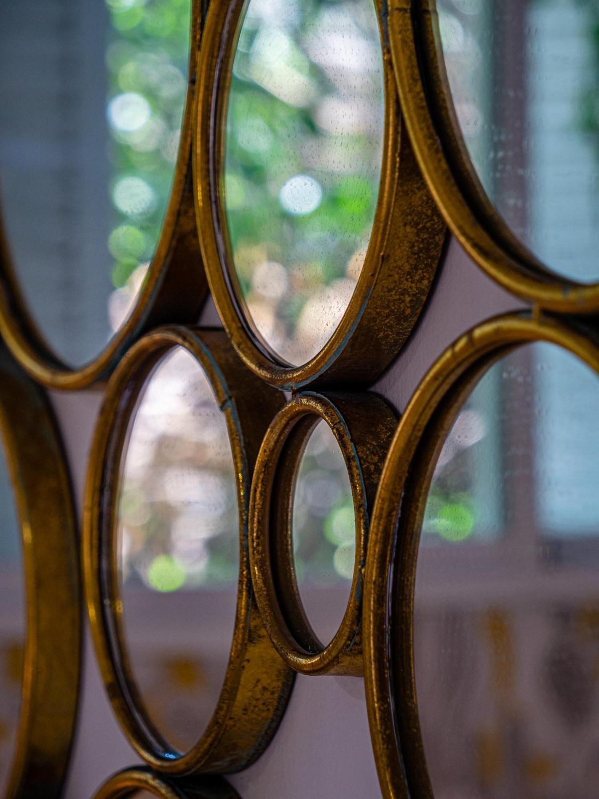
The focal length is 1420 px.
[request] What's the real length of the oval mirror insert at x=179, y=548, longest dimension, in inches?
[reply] 5.6 inches
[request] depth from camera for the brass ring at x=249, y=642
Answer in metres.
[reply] 0.461 metres
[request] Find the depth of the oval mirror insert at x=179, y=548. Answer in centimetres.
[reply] 49.9 centimetres
